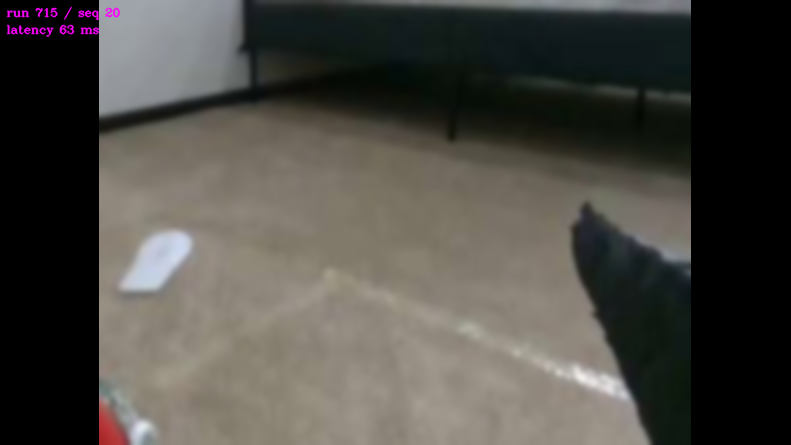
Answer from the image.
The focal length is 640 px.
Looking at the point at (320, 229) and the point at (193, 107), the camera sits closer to the point at (320, 229).
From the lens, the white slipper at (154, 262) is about 4.0 ft away.
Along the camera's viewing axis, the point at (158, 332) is 3.3 ft out.
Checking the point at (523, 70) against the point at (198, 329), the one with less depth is the point at (198, 329).
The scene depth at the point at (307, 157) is 6.5 ft.
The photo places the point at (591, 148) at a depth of 6.9 ft.
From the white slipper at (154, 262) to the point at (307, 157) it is 2.7 ft.
